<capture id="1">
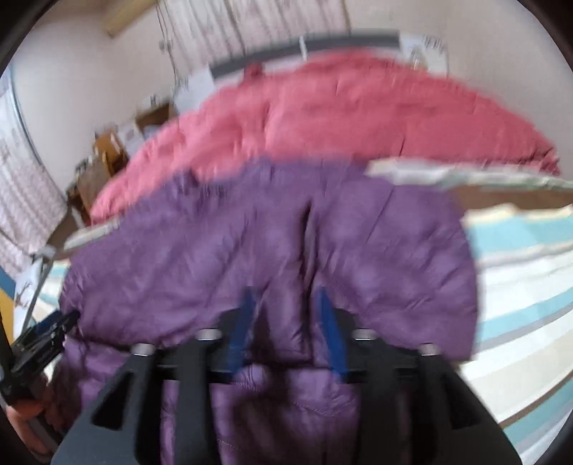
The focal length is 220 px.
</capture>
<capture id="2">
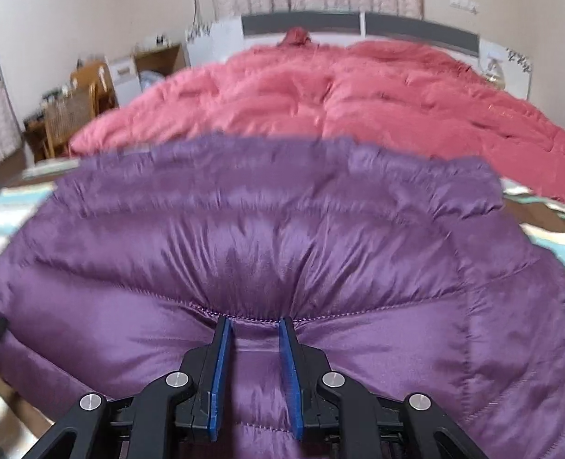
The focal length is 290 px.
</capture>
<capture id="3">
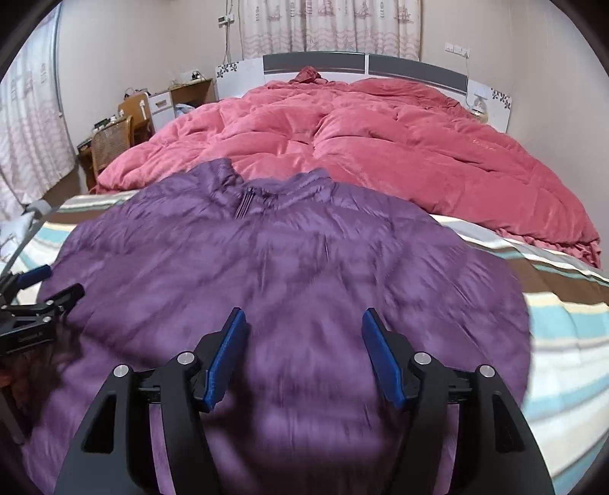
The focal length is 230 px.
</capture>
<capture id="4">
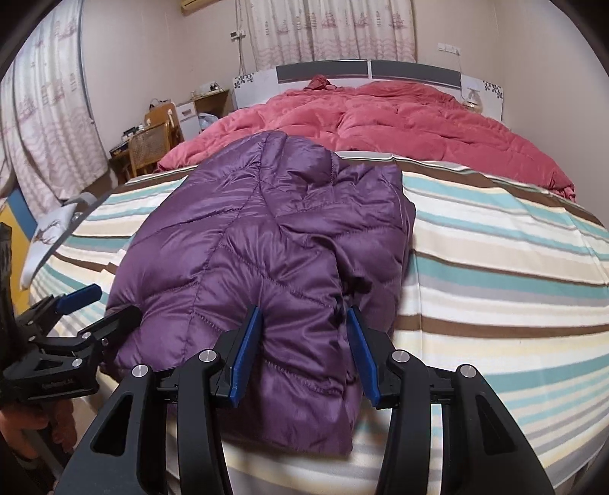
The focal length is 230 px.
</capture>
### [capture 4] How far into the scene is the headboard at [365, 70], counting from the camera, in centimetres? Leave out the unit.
166.2

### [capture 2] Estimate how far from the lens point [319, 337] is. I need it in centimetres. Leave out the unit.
11.6

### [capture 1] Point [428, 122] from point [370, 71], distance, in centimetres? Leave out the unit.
110.1

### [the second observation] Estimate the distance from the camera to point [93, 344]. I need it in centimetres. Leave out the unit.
9.5

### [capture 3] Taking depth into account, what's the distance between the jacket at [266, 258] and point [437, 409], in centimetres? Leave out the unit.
15.0

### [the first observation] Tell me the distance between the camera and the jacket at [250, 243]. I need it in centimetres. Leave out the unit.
18.8

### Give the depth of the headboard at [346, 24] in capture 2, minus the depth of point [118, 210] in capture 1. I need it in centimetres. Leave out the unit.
116.4

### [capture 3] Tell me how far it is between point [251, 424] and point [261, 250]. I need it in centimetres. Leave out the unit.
13.2

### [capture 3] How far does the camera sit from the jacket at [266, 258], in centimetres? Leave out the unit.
17.5

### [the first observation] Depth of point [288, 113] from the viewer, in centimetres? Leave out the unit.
53.0

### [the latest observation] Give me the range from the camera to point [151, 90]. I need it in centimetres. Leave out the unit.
155.6

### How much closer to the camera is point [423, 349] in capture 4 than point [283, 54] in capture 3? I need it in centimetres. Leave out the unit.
135.4

